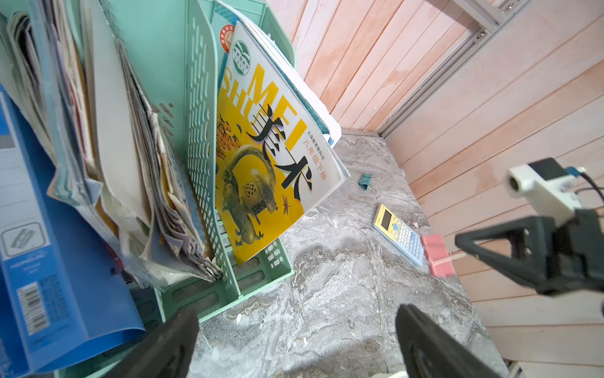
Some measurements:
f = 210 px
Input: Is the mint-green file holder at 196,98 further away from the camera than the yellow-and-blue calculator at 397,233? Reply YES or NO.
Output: NO
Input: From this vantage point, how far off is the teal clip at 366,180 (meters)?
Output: approximately 0.601 meters
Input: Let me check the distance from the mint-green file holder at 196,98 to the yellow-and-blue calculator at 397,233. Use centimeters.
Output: approximately 52.5 centimeters
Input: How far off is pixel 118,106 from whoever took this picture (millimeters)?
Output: approximately 143 millimeters
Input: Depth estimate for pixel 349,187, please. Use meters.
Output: approximately 0.572 meters
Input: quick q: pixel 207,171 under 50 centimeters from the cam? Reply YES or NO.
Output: YES
